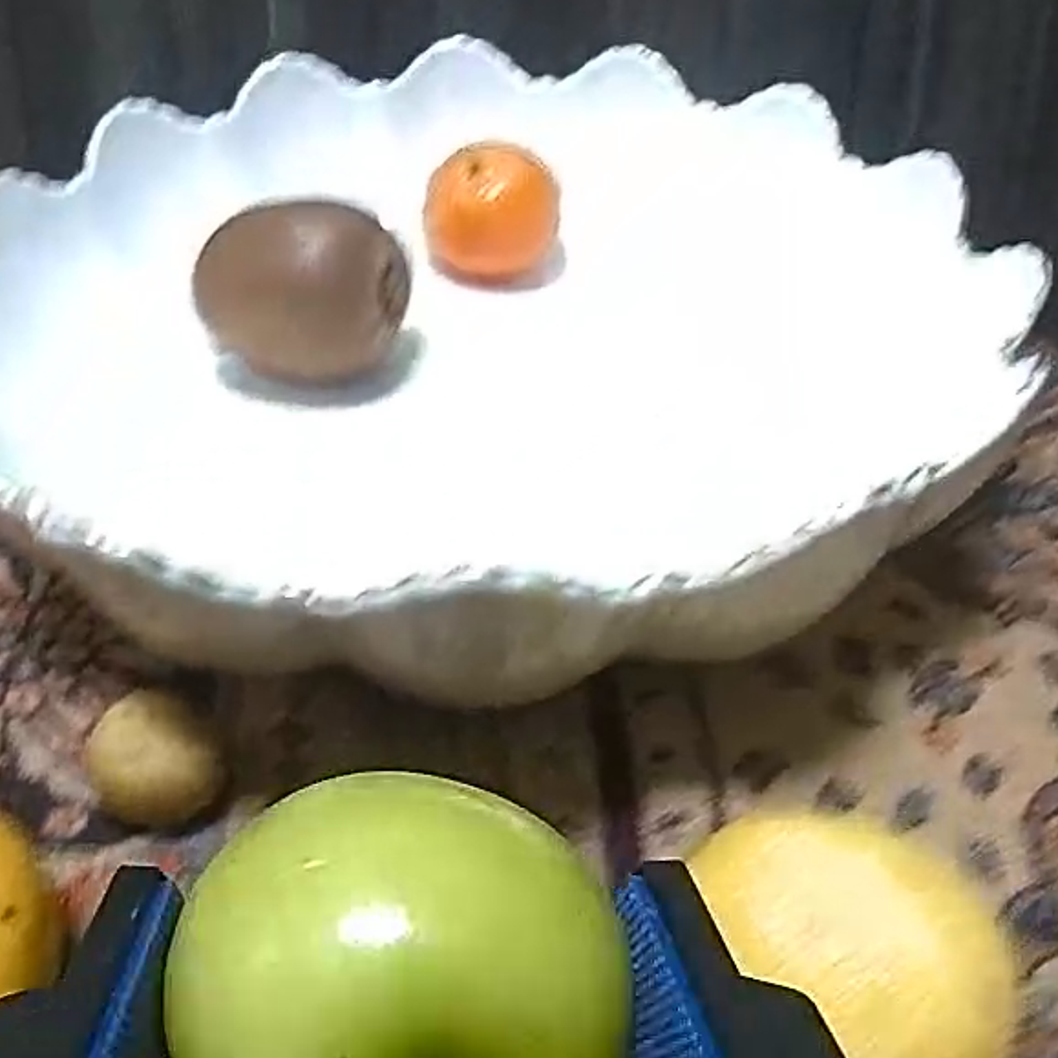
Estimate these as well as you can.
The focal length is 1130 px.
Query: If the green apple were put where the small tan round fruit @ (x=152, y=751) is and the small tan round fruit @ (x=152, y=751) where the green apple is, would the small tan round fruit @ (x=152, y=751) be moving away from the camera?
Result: no
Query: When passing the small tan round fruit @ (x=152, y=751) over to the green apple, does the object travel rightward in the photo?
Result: yes
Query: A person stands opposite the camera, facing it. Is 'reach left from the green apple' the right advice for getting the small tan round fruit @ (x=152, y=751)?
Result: no
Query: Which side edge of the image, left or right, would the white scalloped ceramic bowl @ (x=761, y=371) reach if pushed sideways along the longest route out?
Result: left
